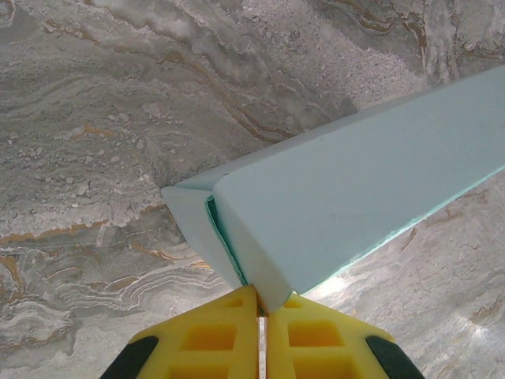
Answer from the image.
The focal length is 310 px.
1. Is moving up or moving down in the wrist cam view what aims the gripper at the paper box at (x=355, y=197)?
up
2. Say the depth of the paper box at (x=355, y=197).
88 mm
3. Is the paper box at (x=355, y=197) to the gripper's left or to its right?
right
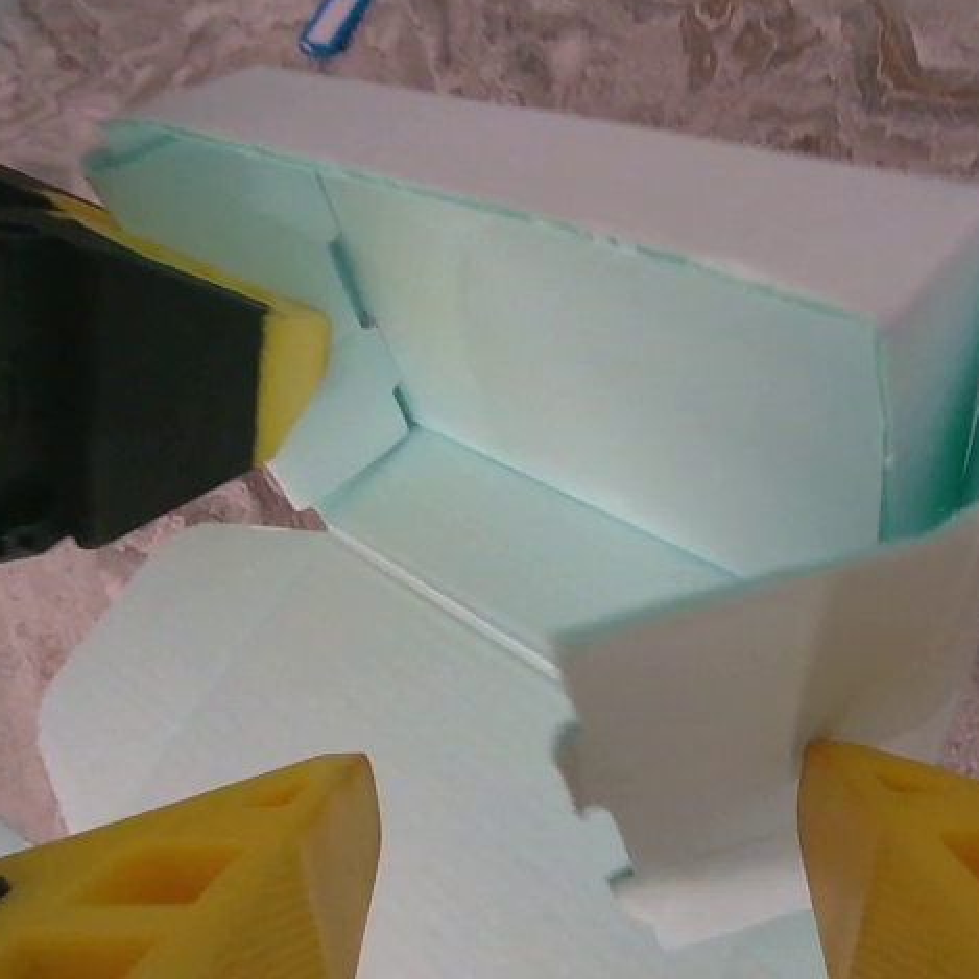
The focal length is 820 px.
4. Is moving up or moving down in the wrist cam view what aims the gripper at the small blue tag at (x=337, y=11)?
up
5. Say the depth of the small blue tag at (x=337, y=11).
367 mm
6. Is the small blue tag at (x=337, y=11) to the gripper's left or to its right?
left
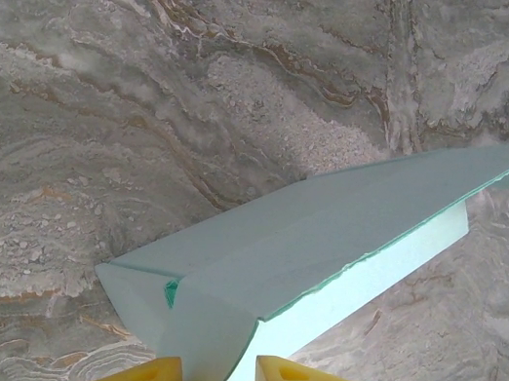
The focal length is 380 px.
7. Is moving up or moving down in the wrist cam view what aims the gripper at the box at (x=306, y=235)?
up
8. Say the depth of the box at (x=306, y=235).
121 mm
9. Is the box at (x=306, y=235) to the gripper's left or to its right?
right
